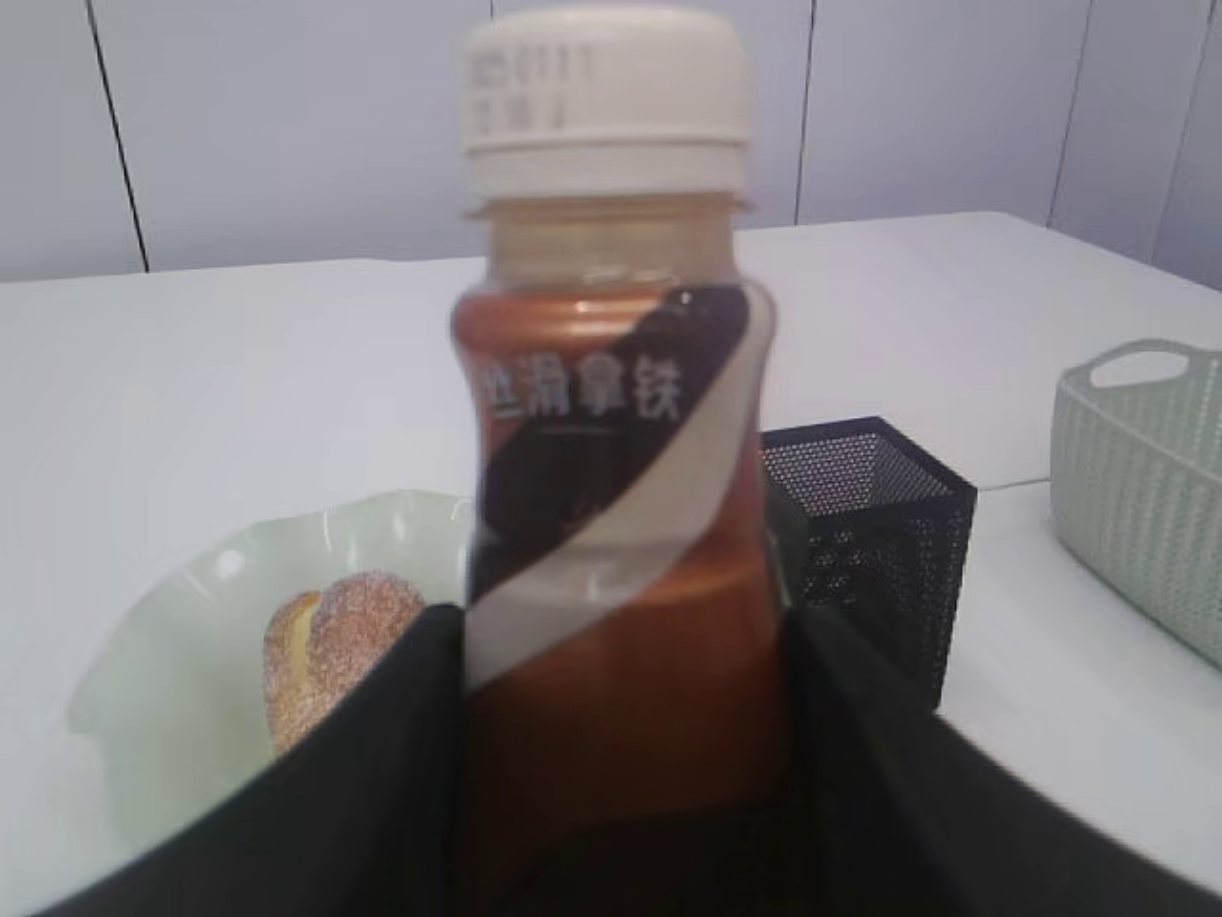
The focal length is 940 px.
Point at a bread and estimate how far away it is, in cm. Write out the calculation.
Location: (329, 635)
Edges: (266, 698), (388, 575)
Span in pixels = √((388 - 266)² + (698 - 575)²) = 173 px
True span ≈ 7.0 cm
Distance from the camera = focal length × true span / span in pixels = 940 × 7.0 / 173 = 38.0 cm
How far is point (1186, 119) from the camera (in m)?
1.01
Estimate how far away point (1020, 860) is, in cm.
6.7
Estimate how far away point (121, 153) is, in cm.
92.8
